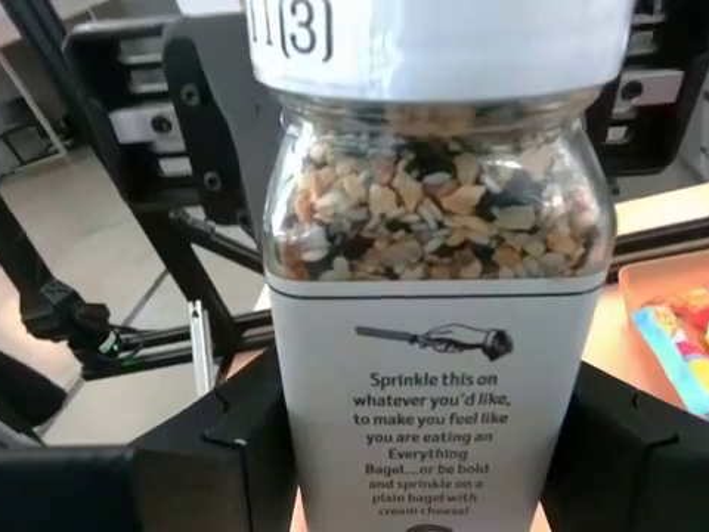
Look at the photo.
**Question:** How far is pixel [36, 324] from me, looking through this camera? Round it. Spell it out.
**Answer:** Seventy-three centimetres

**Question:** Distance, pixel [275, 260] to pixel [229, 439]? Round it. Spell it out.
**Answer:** Two centimetres

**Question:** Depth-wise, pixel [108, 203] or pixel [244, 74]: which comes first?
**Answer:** Pixel [244, 74]

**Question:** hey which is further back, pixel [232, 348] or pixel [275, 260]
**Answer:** Pixel [232, 348]

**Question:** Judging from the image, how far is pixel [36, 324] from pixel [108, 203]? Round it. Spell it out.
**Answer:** Four hundred seventeen centimetres

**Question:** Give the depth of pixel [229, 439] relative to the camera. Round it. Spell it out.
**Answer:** Six centimetres

